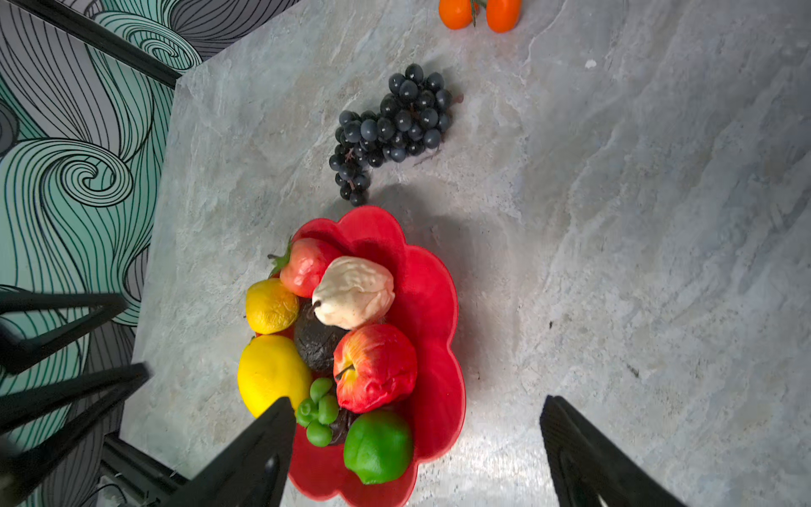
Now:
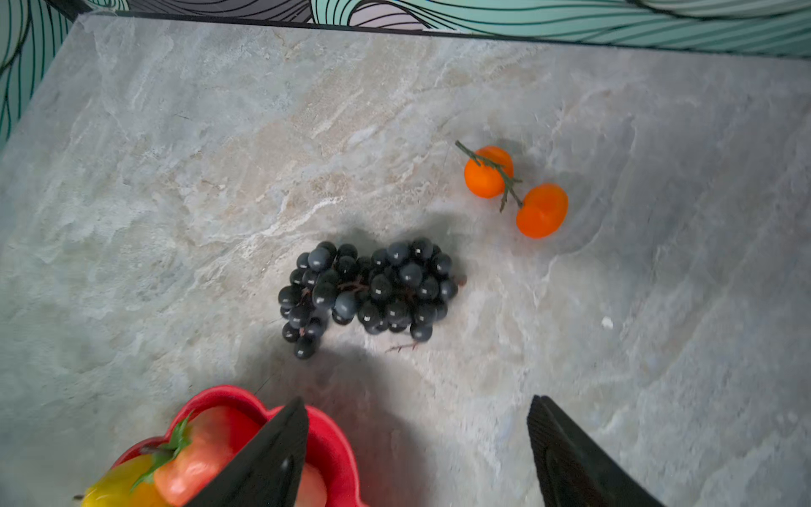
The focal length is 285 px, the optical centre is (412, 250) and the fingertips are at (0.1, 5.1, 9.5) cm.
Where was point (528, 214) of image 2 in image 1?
[493, 9]
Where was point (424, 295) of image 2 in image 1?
[424, 106]
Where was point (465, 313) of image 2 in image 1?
[468, 120]
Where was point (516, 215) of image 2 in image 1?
[486, 18]
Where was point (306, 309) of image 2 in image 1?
[350, 168]
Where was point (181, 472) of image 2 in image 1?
[296, 271]
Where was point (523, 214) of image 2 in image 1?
[490, 12]
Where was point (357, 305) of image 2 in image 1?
[375, 124]
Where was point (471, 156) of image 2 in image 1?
out of view
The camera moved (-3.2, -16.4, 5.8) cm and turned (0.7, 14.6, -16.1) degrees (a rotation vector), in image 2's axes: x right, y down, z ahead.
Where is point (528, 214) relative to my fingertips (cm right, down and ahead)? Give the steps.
In image 1: (493, 9)
Lens distortion: small, but non-square pixels can throw off triangulation
Depth ≈ 23.2 cm
Right of the camera = (x - centre x) × depth / focal length = (528 - 412) × 23.2 / 285 = 9.4 cm
Down from the camera = (y - centre y) × depth / focal length = (214 - 250) × 23.2 / 285 = -2.9 cm
From the fingertips = (right, down, depth) - fingertips = (9.4, -2.9, 23.2) - (0.1, 5.1, 9.5) = (9.3, -8.0, 13.7) cm
Is that point where the fingertips would close? no
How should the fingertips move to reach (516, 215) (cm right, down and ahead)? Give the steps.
In image 1: (486, 18)
Lens distortion: small, but non-square pixels can throw off triangulation
Depth ≈ 26.2 cm
Right of the camera ≈ 9.5 cm
Down from the camera ≈ -3.0 cm
From the fingertips = (right, down, depth) - fingertips = (9.5, -3.0, 26.2) - (0.1, 5.1, 9.5) = (9.4, -8.1, 16.7) cm
Is that point where the fingertips would close? no
